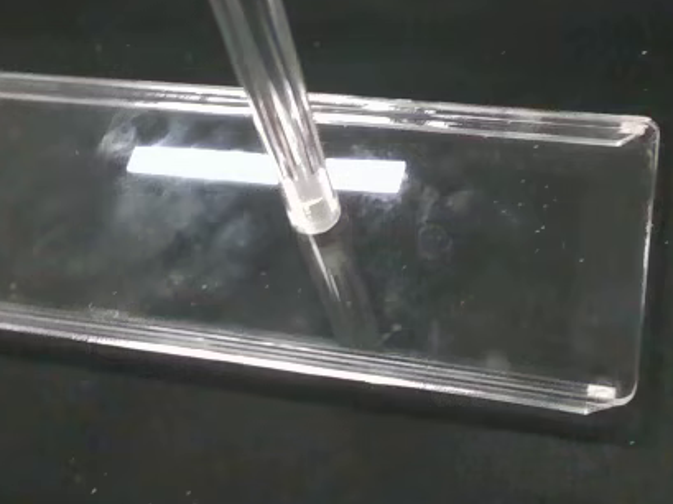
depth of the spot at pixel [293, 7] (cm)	37
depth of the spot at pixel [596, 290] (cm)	28
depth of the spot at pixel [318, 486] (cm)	27
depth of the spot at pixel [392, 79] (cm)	34
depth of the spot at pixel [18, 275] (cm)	32
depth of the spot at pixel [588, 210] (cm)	30
